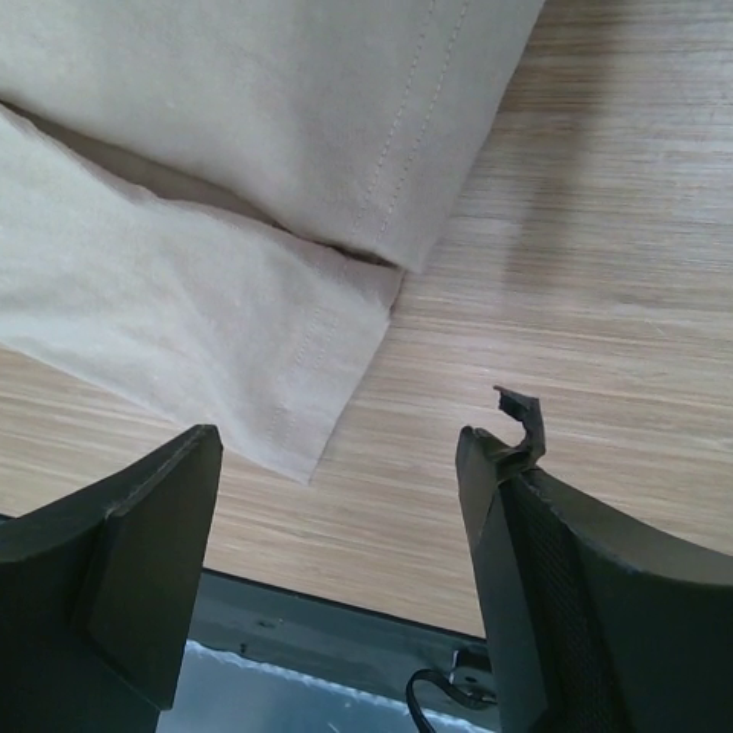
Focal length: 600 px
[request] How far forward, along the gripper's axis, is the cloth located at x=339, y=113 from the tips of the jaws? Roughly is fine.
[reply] 6 cm
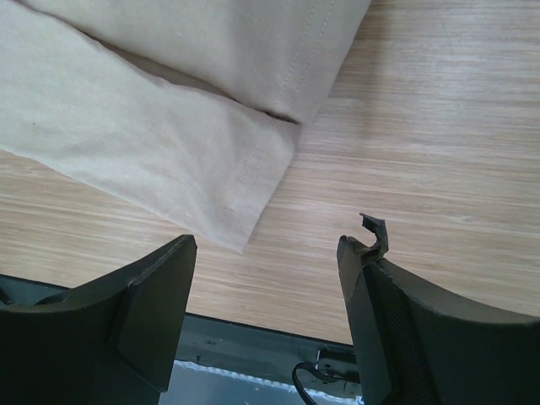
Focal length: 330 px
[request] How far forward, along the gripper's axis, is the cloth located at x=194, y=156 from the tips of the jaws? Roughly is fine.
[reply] 8 cm
